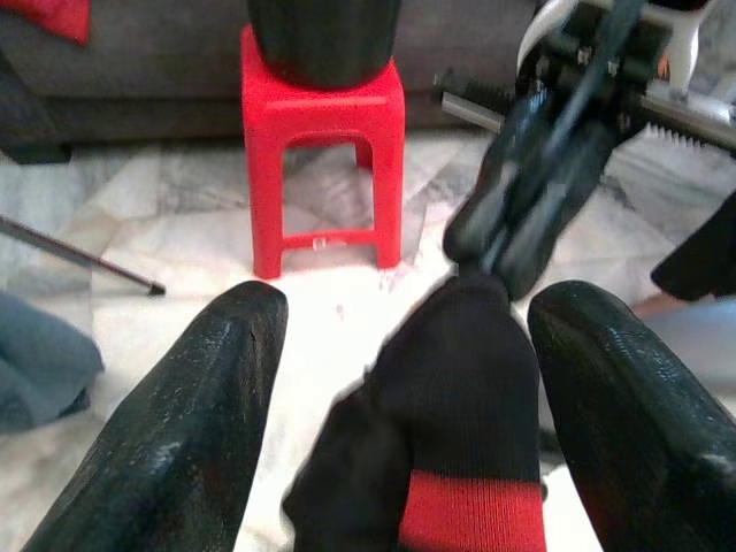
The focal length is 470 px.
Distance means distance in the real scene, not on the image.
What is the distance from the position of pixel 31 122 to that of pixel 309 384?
77.9 centimetres

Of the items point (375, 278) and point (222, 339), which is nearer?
point (222, 339)

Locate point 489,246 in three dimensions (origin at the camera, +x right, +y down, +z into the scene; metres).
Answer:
(0.039, -0.009, 0.150)

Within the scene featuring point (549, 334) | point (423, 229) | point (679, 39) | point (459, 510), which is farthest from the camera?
point (423, 229)

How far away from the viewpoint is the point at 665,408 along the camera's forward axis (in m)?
0.060

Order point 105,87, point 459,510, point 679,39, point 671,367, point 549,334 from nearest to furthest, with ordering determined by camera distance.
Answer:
point 671,367 → point 549,334 → point 459,510 → point 679,39 → point 105,87

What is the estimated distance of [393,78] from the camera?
0.766 metres

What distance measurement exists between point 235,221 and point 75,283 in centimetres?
33.6

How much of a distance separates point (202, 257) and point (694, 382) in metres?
0.995

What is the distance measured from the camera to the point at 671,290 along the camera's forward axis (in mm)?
899

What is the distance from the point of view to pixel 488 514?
0.112 metres

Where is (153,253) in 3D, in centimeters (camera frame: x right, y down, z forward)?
(-45.3, -4.5, 96.3)

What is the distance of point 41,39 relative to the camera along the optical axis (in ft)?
2.731

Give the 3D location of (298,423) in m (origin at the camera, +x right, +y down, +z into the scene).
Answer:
(-0.130, 0.269, 0.835)

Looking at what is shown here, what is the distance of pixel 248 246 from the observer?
3.293 ft

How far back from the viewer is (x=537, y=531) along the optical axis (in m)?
0.113

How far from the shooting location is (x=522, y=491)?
116mm

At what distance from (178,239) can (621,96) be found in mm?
966

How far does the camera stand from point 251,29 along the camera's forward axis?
2.586 ft

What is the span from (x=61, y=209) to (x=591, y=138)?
43.86 inches

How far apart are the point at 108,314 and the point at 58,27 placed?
52.3 centimetres

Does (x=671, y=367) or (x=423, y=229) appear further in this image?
(x=423, y=229)

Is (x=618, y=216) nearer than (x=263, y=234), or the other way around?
(x=263, y=234)
